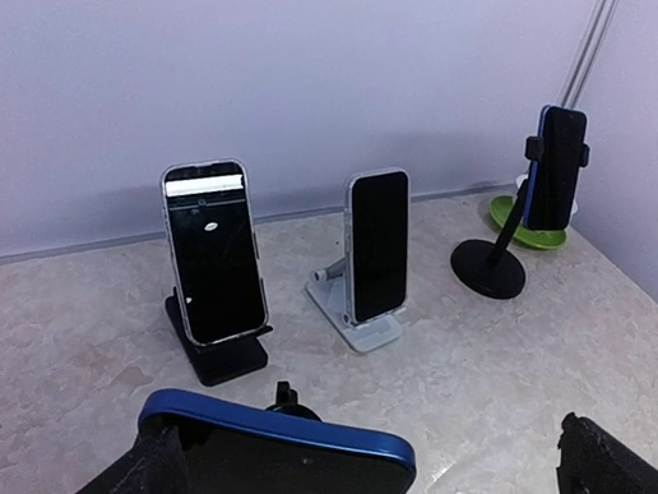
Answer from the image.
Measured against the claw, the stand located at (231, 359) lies left.
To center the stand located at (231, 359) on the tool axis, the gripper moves 13 cm to the left and 20 cm down.
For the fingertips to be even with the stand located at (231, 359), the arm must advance 24 cm.
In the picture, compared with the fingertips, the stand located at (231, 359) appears higher.
